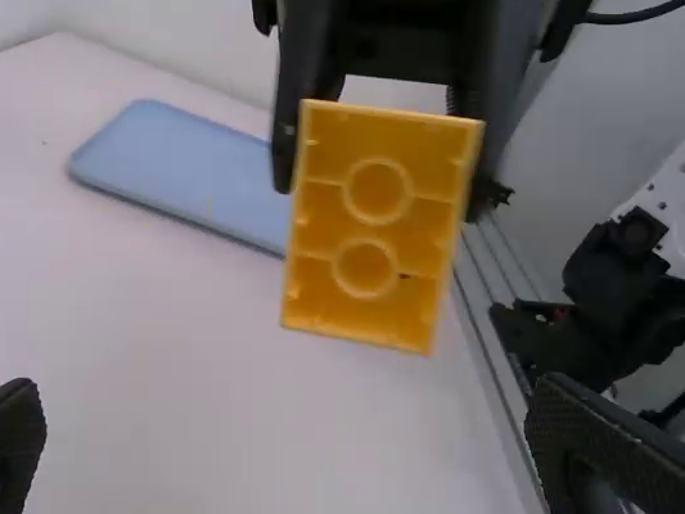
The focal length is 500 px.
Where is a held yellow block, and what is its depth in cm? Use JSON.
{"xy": [379, 224], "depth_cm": 9.6}
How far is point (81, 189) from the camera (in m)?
0.510
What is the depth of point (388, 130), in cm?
9.1
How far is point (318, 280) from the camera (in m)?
0.104
